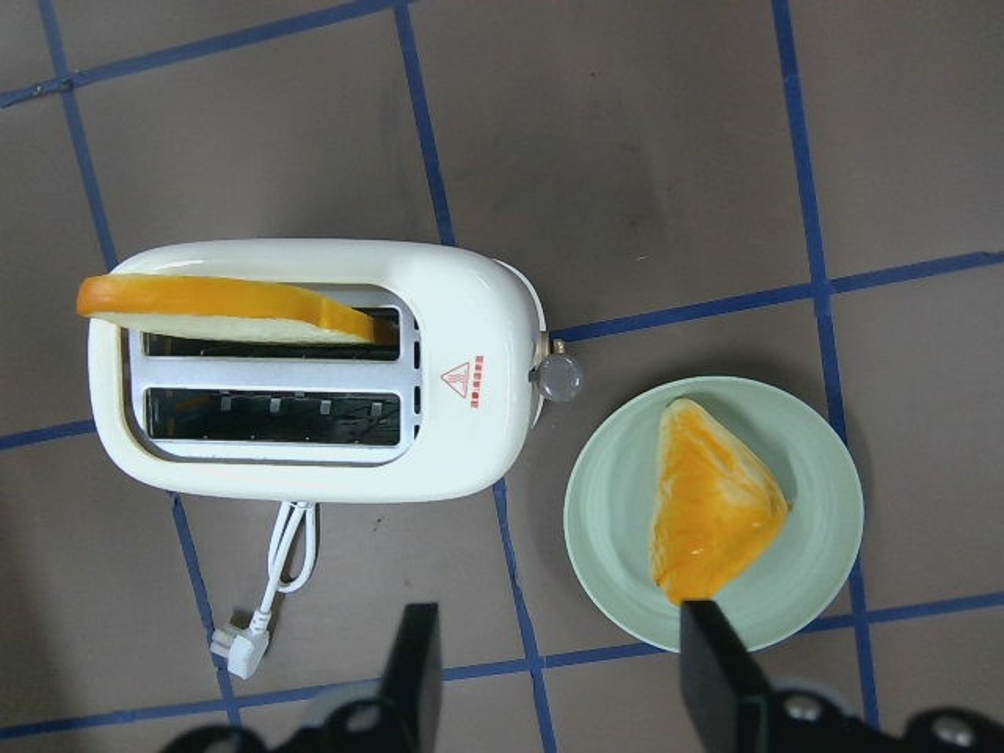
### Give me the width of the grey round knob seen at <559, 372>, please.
approx. 23 mm

